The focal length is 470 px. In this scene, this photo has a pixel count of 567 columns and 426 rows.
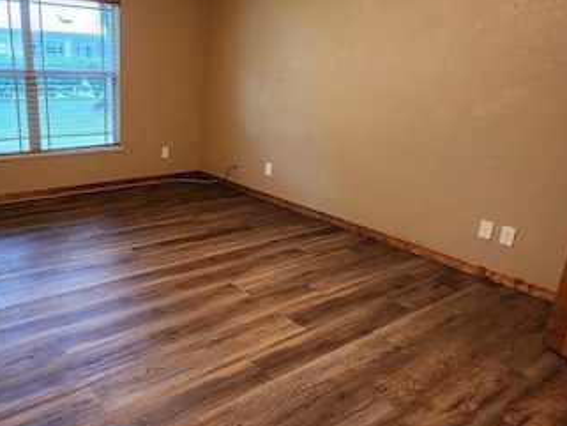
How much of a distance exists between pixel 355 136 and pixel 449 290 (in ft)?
4.39

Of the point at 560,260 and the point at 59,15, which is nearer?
the point at 560,260

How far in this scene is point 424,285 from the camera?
306cm

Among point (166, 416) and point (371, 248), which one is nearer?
point (166, 416)

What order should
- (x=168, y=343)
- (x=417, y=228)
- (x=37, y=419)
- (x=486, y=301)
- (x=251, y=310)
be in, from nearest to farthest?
1. (x=37, y=419)
2. (x=168, y=343)
3. (x=251, y=310)
4. (x=486, y=301)
5. (x=417, y=228)

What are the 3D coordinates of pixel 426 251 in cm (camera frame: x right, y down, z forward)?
(94, 27, 354)

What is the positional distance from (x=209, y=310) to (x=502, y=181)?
6.30ft

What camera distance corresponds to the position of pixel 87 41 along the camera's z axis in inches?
155

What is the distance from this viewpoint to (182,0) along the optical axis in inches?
176

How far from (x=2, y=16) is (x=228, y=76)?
2.11 metres

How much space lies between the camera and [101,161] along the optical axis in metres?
4.34

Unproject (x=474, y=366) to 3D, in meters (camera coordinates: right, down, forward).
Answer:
(0.80, 0.67, 2.28)

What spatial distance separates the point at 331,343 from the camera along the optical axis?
2290 mm

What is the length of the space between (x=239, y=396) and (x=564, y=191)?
2.13 meters

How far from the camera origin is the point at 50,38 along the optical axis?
145 inches

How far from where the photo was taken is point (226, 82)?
471cm

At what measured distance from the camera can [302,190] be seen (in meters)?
4.25

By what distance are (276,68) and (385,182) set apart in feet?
4.68

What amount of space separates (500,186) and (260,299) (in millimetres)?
1615

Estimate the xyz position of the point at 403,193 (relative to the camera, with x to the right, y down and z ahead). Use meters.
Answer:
(0.81, -0.14, 3.60)

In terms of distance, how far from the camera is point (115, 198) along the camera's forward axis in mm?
4178

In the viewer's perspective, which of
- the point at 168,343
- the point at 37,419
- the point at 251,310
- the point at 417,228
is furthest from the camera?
the point at 417,228

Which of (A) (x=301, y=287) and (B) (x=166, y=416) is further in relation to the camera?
(A) (x=301, y=287)
